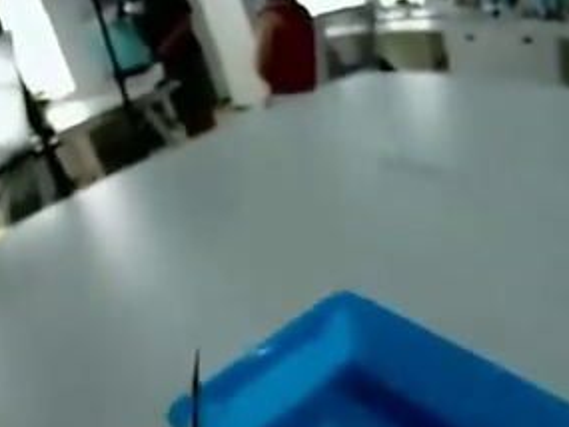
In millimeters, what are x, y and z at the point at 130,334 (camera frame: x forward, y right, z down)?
(321, -124, 99)

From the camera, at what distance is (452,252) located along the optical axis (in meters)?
0.35

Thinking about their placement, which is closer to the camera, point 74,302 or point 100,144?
point 74,302

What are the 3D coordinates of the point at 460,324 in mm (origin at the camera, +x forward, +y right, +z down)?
(269, 124, 72)

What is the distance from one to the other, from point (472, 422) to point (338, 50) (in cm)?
162.1

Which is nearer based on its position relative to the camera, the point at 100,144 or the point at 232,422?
the point at 232,422

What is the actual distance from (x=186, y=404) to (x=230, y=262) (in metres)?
0.22

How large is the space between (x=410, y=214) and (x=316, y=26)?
1.29 metres

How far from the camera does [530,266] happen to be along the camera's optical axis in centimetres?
30.6

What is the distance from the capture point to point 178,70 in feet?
7.81

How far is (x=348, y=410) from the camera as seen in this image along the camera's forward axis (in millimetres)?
220

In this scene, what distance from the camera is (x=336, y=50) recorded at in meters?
1.60

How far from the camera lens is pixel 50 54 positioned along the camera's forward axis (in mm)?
3397

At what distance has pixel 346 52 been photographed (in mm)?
1644

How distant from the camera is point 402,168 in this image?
52.1 cm

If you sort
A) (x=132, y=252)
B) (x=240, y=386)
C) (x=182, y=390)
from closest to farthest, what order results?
(x=240, y=386) → (x=182, y=390) → (x=132, y=252)

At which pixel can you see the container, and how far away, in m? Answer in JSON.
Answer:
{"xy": [488, 414], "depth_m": 0.171}

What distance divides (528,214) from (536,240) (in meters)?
0.05
